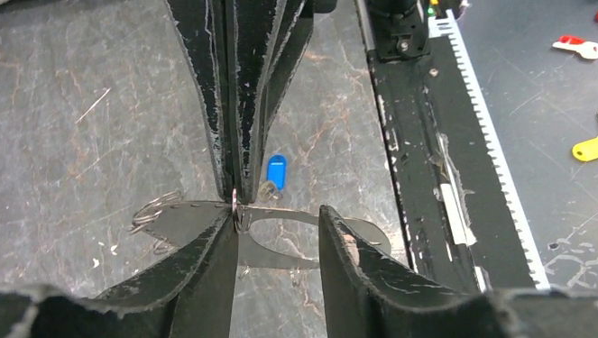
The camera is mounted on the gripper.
The point at column 83, row 85 is how far from the point at column 340, row 16? I need it in centimeters.
Answer:
39.2
Okay, the point at column 248, row 156 versus the point at column 3, row 159: which one's closer to the camera?
Answer:
point at column 248, row 156
depth of the point at column 487, row 23
I need it in centimeters.
Answer:
54.8
Please tell me the depth of the point at column 83, row 85 as seen from the camera. I need it in centimeters.
Answer:
55.6
